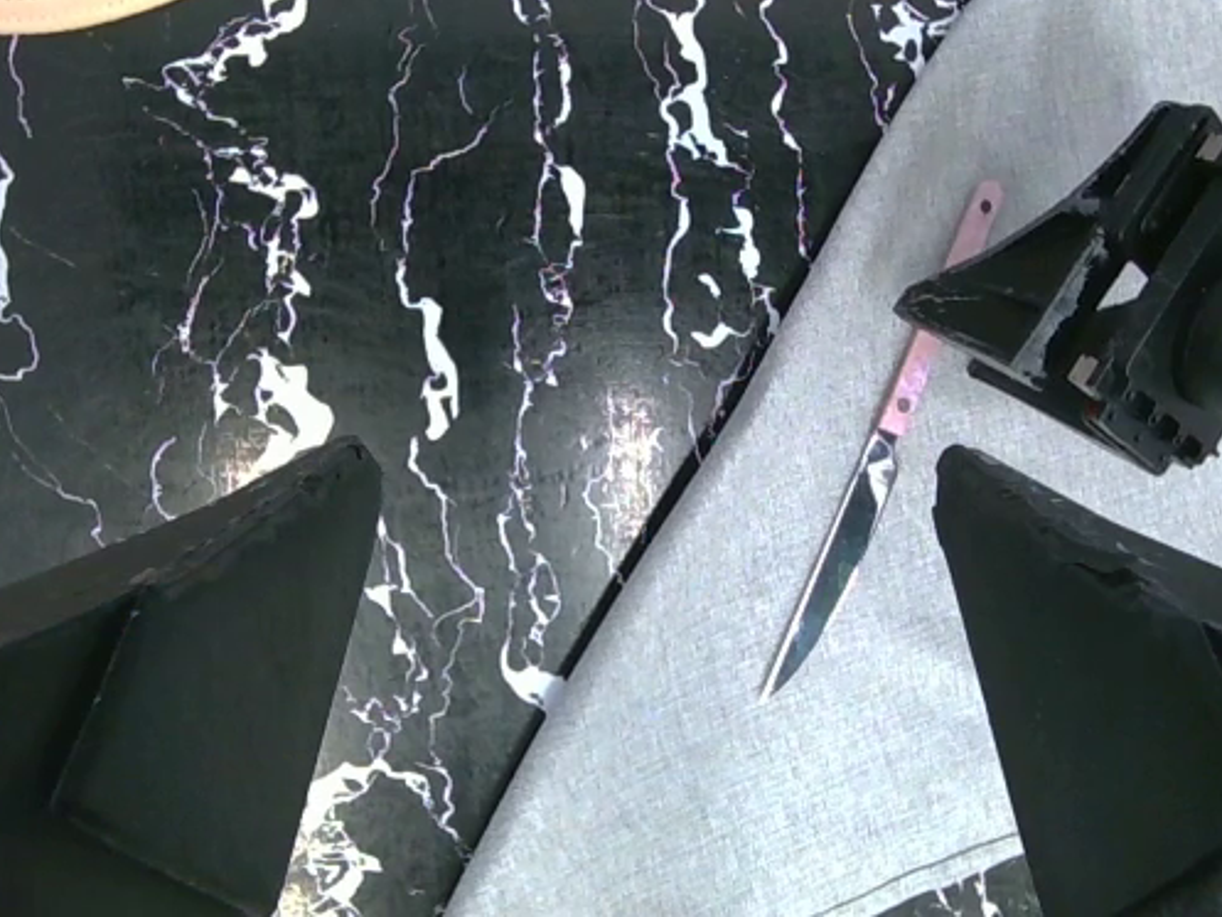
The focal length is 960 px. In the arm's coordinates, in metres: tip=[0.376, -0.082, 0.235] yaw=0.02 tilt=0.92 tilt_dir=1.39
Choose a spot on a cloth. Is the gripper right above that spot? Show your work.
Cloth: at (667, 795)
Spot straight below the gripper: (514, 403)
Gap right in the picture ≈ 0.063 m
Gap up in the picture ≈ -0.156 m
Picture right, in the arm's axes = (cos(yaw), sin(yaw)) = (cos(0.02), sin(0.02)) = (1.000, 0.020)
Picture up, in the arm's axes = (-sin(yaw), cos(yaw)) = (-0.020, 1.000)
Move = gap right × picture right + gap up × picture up = 0.063 × (1.000, 0.020) + (-0.156) × (-0.020, 1.000) = (0.066, -0.155) m
Target = tip + move = (0.376, -0.082) + (0.066, -0.155) = (0.442, -0.237) m
Distance to move = √(0.066² + (-0.155)²) = 0.168 m
Lined up (within 0.02 m)? 0.168 ≥ 0.02, so no
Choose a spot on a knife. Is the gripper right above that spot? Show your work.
Knife: at (832, 574)
Spot straight below the gripper: (514, 403)
Gap right in the picture ≈ 0.131 m
Gap up in the picture ≈ -0.070 m
Picture right, in the arm's axes = (cos(yaw), sin(yaw)) = (cos(0.02), sin(0.02)) = (1.000, 0.020)
Picture up, in the arm's axes = (-sin(yaw), cos(yaw)) = (-0.020, 1.000)
Move = gap right × picture right + gap up × picture up = 0.131 × (1.000, 0.020) + (-0.070) × (-0.020, 1.000) = (0.132, -0.067) m
Target = tip + move = (0.376, -0.082) + (0.132, -0.067) = (0.508, -0.149) m
Distance to move = √(0.132² + (-0.067)²) = 0.148 m
Lined up (within 0.02 m)? 0.148 ≥ 0.02, so no
